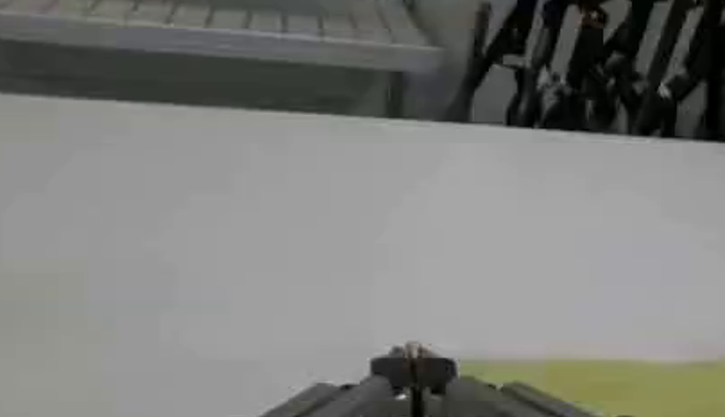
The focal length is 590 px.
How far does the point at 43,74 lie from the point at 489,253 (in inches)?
44.61

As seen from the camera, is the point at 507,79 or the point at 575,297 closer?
the point at 575,297

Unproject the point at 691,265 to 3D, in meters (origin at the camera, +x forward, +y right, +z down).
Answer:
(0.352, 0.200, 0.035)

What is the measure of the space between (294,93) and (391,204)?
93.5cm

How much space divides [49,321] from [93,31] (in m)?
0.708

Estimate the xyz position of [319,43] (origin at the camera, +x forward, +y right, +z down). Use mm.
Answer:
(887, -63, -244)

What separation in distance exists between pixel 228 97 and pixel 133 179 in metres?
0.926

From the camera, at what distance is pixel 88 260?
288 mm

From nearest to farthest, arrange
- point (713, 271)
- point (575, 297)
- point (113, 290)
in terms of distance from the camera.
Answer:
point (113, 290)
point (575, 297)
point (713, 271)

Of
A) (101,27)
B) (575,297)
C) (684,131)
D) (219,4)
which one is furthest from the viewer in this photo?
(684,131)

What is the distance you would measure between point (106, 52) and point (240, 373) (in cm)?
110.7

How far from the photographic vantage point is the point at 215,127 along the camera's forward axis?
0.435 m

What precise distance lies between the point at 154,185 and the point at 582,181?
0.298m

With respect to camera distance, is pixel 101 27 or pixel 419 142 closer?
pixel 419 142

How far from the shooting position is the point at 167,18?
0.890 m

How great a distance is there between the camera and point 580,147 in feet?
1.617

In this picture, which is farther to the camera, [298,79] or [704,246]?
[298,79]

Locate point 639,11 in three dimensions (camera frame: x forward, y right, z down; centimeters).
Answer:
(106.4, 50.4, -35.7)

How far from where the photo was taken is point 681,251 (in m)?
0.365

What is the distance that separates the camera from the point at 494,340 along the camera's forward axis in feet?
0.895

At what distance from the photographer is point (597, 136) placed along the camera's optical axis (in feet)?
1.701

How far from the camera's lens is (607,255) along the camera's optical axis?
0.352 meters

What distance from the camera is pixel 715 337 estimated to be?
0.294 meters
